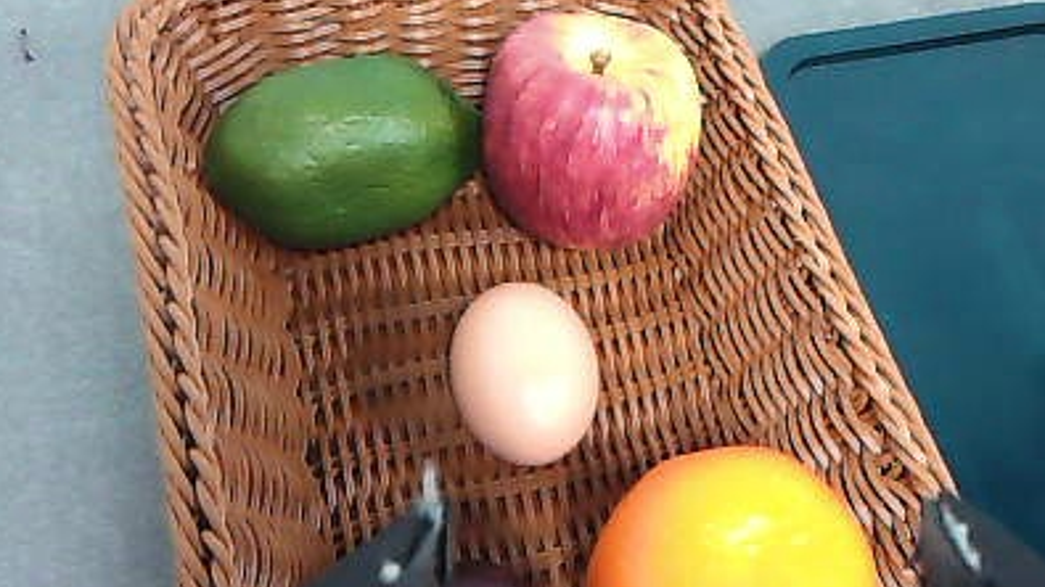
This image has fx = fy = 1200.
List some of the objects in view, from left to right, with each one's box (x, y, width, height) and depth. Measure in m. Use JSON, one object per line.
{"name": "green avocado", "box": [204, 53, 275, 196], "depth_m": 0.359}
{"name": "brown egg", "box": [450, 283, 148, 182], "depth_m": 0.345}
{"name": "red apple", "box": [484, 11, 217, 238], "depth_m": 0.359}

